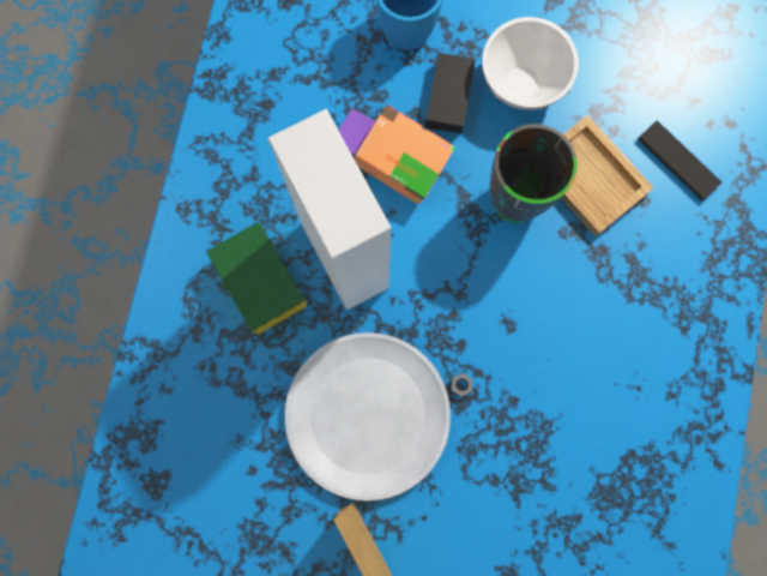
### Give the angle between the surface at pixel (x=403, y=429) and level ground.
around 0 deg

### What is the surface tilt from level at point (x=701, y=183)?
around 0 deg

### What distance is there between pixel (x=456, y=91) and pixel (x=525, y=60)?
around 85 mm

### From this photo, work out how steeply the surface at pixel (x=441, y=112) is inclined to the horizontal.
around 0 deg

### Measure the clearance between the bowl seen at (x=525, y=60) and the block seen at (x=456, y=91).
around 13 mm

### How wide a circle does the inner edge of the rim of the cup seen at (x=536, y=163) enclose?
around 66 mm

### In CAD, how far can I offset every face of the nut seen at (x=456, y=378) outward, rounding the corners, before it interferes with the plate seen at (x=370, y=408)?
around 6 mm

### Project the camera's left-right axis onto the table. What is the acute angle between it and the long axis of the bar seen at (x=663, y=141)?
around 47 deg

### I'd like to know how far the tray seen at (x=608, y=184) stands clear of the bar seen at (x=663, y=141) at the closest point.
around 29 mm

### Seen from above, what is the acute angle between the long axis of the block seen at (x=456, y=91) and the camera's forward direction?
around 11 deg

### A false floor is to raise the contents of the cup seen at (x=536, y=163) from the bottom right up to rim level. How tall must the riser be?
around 109 mm

